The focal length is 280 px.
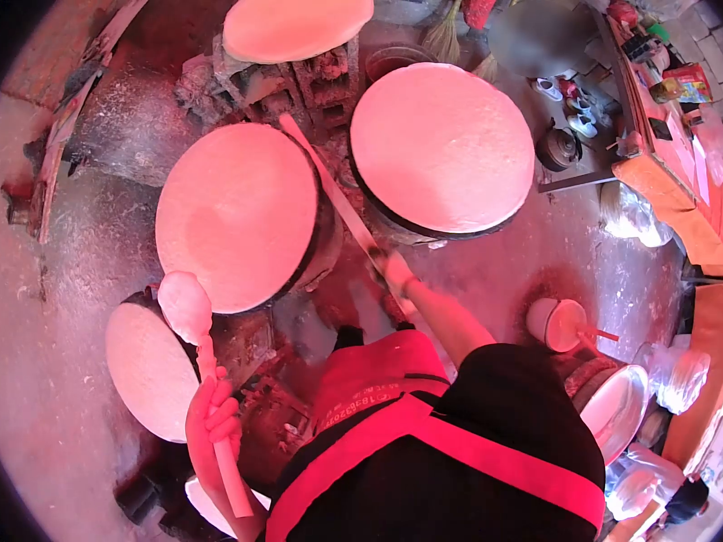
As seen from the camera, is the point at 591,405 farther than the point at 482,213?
Yes

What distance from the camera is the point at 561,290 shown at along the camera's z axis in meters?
1.33

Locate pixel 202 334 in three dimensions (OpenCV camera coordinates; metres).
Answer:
(-0.215, 0.084, 0.322)

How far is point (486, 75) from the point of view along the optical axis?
1176 millimetres

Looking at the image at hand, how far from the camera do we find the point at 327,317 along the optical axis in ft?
4.20

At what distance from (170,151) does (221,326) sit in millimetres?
558

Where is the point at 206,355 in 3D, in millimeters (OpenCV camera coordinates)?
(-201, 108, 307)

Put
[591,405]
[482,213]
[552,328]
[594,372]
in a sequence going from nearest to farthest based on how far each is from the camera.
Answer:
[482,213], [591,405], [594,372], [552,328]

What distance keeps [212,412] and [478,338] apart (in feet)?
1.16

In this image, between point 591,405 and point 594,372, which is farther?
point 594,372

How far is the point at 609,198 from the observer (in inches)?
45.80

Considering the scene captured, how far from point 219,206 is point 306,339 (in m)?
0.94

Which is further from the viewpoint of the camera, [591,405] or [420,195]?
[591,405]

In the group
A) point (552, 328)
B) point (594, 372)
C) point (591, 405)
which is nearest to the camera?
point (591, 405)

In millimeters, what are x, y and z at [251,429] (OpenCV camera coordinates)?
(-396, 551, 801)

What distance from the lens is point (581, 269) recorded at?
1.30m

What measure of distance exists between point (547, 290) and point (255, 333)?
1491mm

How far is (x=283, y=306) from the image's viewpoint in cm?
130.7

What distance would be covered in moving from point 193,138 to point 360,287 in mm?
958

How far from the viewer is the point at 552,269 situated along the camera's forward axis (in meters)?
1.31

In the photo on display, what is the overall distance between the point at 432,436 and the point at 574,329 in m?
1.38

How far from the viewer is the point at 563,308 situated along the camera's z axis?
3.494 ft

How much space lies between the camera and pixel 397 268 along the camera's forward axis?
0.57 m
